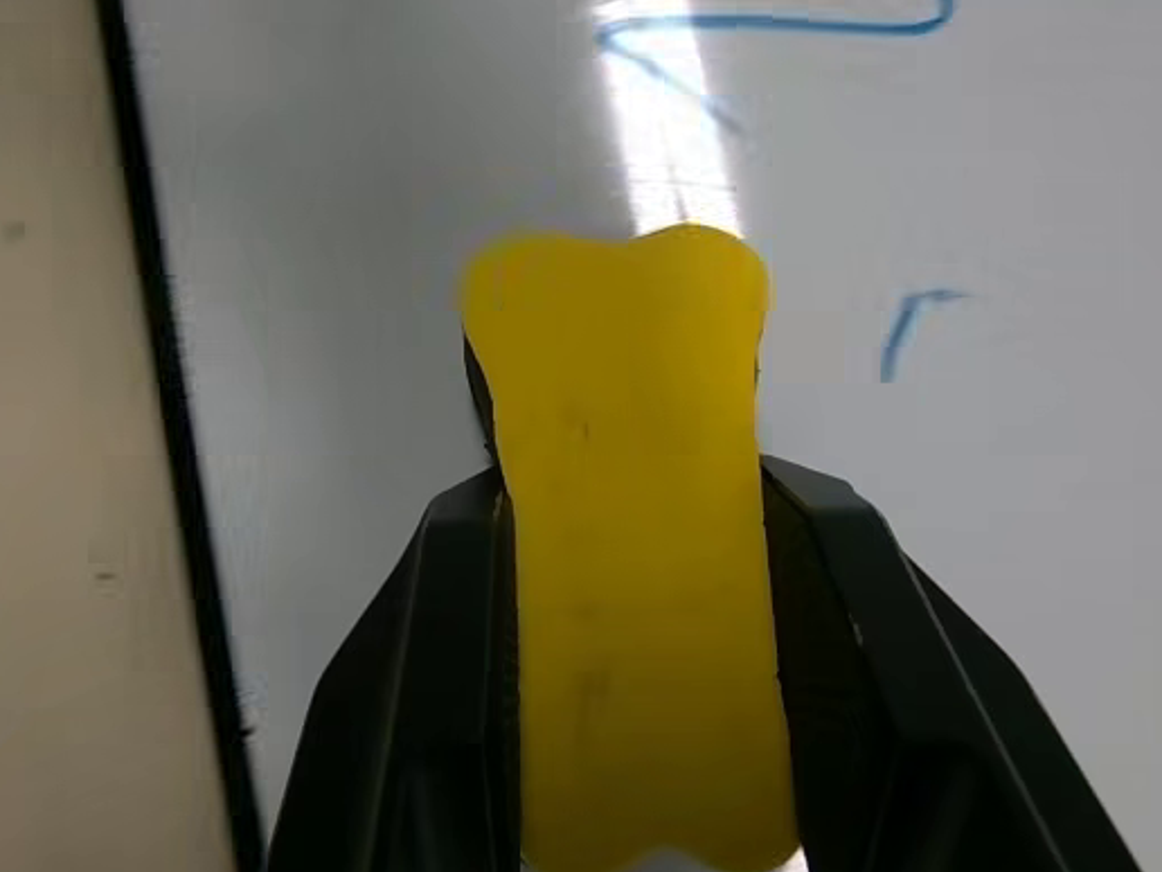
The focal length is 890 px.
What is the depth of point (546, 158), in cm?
12.7
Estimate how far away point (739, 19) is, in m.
0.128
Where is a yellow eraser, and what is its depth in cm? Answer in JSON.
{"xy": [624, 553], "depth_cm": 8.2}
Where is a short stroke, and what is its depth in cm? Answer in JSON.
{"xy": [906, 318], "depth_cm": 12.4}
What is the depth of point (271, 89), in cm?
12.8
